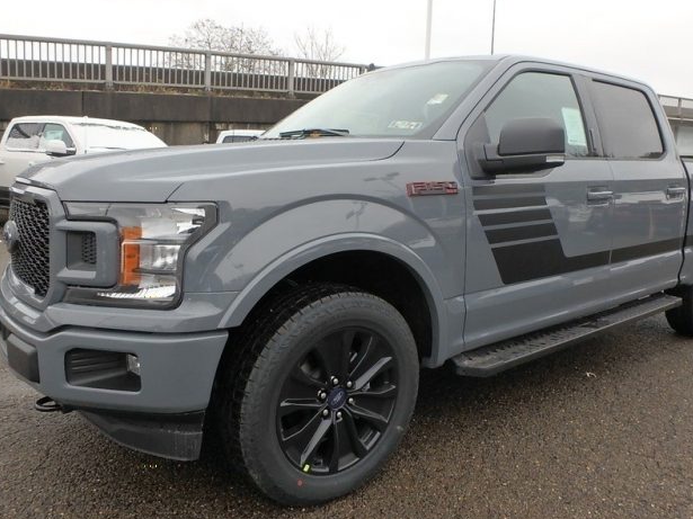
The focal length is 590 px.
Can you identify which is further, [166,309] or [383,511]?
[383,511]

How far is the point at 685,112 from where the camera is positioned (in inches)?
1013

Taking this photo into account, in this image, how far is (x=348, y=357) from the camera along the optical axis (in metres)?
2.36

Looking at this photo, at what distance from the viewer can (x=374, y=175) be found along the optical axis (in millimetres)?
2405

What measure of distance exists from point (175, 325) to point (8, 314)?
35.3 inches

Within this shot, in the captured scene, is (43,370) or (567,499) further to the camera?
(567,499)

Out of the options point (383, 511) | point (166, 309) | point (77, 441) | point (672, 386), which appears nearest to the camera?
point (166, 309)

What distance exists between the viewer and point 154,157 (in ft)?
7.32

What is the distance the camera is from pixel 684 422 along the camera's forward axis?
3.20 m

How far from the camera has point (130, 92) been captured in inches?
583

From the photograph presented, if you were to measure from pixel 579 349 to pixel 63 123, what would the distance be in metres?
8.93

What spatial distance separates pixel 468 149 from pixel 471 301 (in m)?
0.72

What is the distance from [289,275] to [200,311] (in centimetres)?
43

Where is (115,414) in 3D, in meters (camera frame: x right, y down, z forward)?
(-0.79, 0.53, 2.07)

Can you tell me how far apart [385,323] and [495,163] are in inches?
36.9

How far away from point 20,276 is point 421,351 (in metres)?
1.78

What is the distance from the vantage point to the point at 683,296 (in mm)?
4626

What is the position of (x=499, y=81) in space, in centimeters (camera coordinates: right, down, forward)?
(81, -94, 303)

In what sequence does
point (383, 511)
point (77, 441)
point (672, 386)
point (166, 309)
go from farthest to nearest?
point (672, 386) > point (77, 441) > point (383, 511) > point (166, 309)

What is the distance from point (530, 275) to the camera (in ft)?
9.86

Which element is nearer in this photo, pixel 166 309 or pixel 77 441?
pixel 166 309

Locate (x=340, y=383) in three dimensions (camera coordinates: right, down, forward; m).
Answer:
(-0.02, 0.49, 2.35)

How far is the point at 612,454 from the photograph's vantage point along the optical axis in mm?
2832
